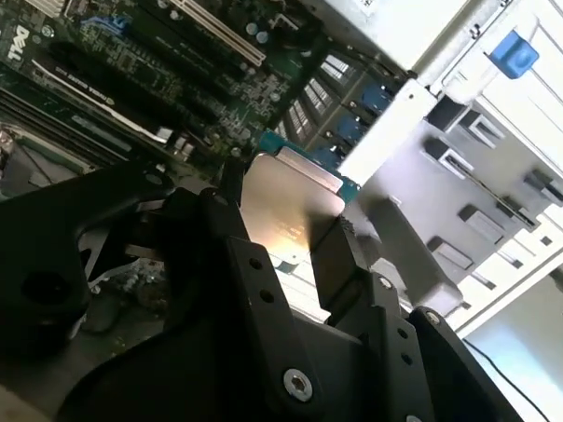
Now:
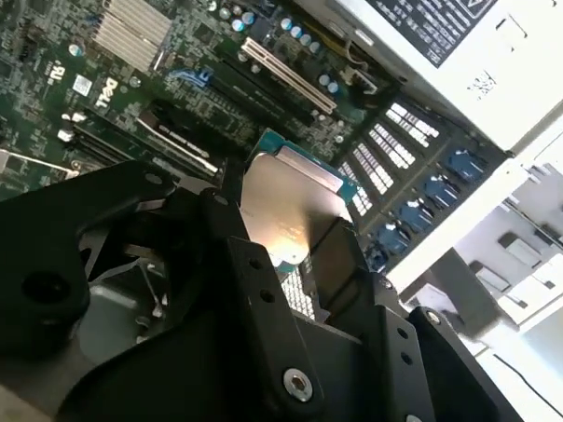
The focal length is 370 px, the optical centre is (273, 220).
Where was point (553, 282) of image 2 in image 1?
[521, 261]
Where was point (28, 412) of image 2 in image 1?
on the gripper
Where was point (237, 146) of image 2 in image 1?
[165, 105]
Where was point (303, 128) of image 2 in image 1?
[235, 84]
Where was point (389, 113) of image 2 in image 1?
[324, 65]
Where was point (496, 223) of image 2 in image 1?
[453, 193]
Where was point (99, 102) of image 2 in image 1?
[11, 54]
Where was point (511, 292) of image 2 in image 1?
[476, 271]
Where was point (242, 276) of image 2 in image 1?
on the gripper
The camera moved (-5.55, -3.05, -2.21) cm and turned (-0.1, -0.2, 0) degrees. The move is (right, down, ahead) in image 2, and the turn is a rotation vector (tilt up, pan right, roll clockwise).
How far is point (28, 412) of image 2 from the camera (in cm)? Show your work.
Match in image 1: it moves with the camera, so can't triangulate
Depth ≈ 5.2 cm
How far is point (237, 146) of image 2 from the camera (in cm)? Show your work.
Match in image 1: (165, 105)
Lens distortion: small
Corrected for the turn = (165, 105) rotated by (0.1, 0.2, 0) degrees = (166, 104)
Disparity in x = 166 - 237 = -71 px
Pixels from centre = 166 - 273 = -107 px
Depth = (focal length · move right - pixels from centre · move ahead) / disparity = (370 · (-5.55) - (-107) · (-2.21)) / (-71) = (-2053.5 - 236.47) / (-71) = -2289.97 / (-71) = 32.3 cm
